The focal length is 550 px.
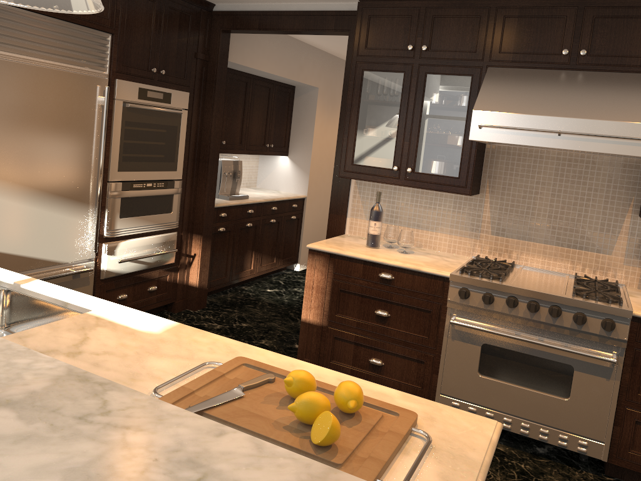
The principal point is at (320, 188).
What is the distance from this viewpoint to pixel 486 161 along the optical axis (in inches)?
144

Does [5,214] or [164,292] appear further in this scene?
[164,292]

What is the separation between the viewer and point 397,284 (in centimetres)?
332

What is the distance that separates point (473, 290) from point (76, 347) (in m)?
2.14

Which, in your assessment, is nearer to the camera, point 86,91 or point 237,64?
point 86,91

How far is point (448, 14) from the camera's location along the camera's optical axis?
344cm

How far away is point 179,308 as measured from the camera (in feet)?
15.4

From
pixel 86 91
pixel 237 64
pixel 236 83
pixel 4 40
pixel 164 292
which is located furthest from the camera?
pixel 236 83

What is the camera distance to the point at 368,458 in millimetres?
1169

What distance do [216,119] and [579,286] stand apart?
119 inches

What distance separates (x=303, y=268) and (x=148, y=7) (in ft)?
12.1

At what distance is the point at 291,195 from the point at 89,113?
9.78 ft

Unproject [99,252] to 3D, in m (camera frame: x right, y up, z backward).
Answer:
(-1.54, -0.44, -3.84)

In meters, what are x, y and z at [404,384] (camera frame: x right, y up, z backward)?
(0.50, -1.18, -3.32)

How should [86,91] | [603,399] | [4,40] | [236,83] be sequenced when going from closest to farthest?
[603,399] → [4,40] → [86,91] → [236,83]

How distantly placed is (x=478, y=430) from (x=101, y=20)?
10.9 ft

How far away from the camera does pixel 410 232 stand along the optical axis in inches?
140

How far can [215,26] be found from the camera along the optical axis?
4.57 meters

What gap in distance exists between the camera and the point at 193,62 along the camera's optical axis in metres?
4.45

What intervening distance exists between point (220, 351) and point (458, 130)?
89.2 inches

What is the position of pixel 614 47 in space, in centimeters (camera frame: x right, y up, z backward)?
(162, 78, -305)

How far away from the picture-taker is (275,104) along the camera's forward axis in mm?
6159
